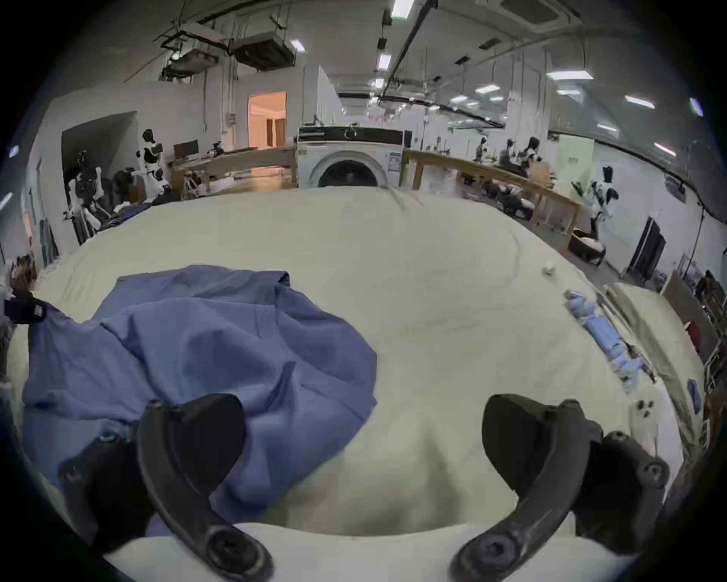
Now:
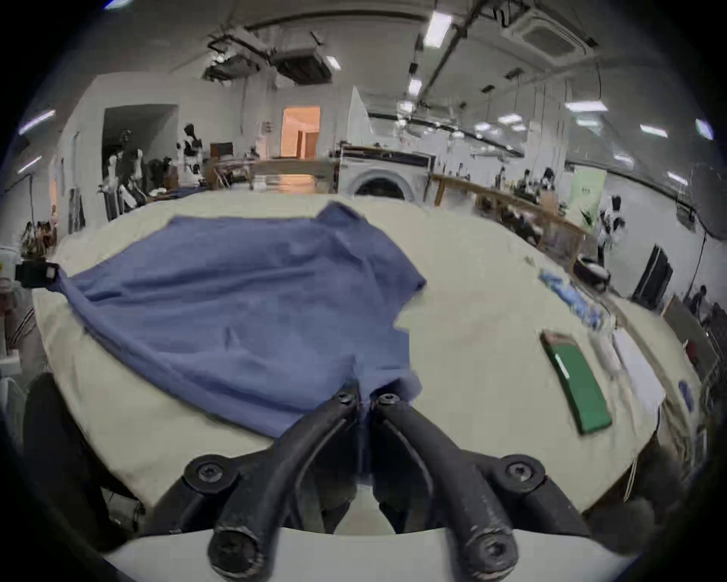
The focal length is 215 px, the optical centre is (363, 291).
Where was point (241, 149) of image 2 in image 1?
[206, 146]
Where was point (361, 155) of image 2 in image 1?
[322, 137]
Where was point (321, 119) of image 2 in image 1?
[287, 105]
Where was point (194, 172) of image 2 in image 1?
[158, 178]
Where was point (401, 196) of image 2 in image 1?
[373, 179]
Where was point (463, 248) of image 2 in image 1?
[460, 276]
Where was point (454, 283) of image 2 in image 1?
[445, 405]
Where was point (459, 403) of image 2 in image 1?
out of view
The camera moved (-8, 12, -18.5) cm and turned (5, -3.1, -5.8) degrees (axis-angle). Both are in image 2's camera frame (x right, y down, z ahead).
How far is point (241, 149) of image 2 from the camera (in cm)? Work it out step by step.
Match in image 1: (206, 146)
Lens distortion: too large to triangulate
Depth by eye ≈ 442.1 cm
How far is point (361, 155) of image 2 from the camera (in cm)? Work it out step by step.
Match in image 1: (322, 137)
Lens distortion: too large to triangulate
Depth by eye ≈ 120.6 cm
